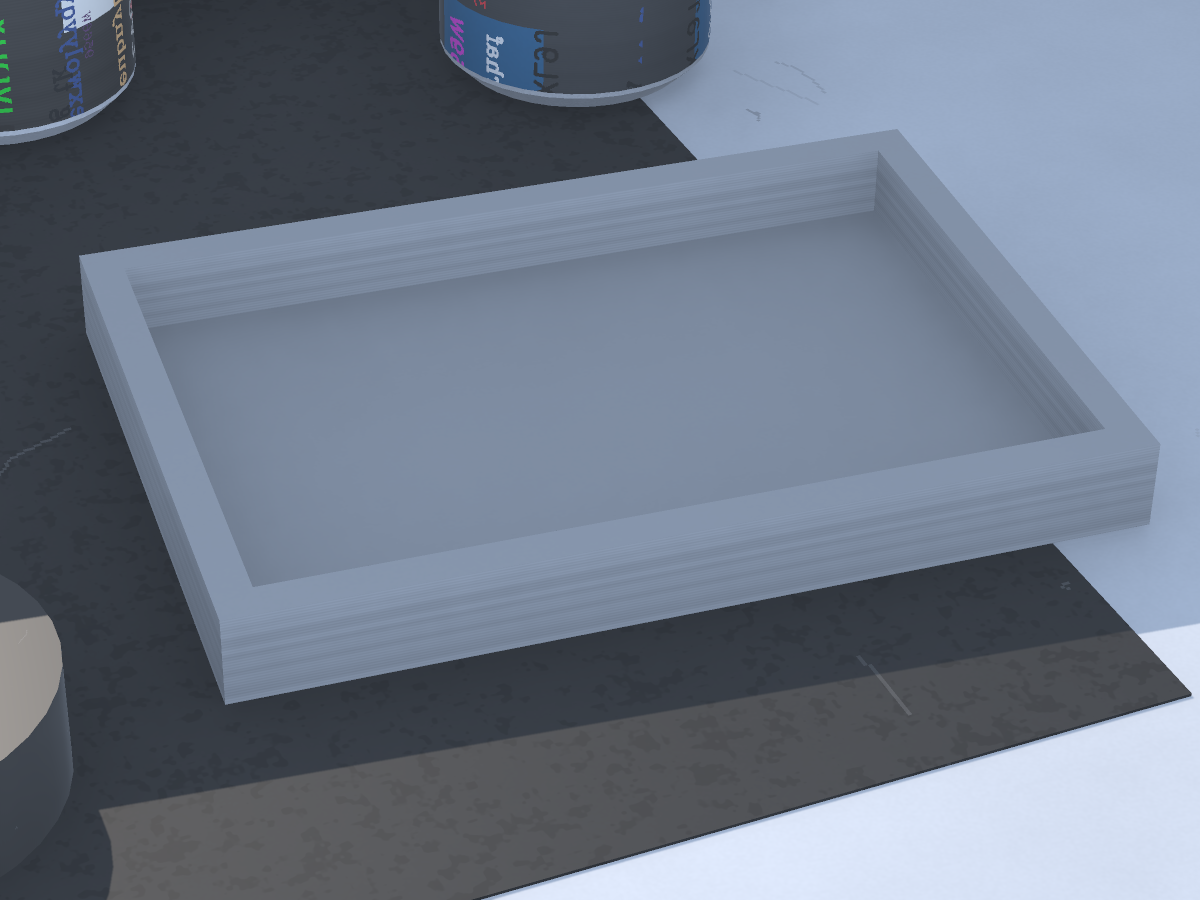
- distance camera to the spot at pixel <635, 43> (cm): 60.3
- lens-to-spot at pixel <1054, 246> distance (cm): 57.4
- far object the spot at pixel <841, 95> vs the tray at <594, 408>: spot at pixel <841, 95>
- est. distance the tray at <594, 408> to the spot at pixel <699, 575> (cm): 5.3
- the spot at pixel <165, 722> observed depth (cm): 46.0
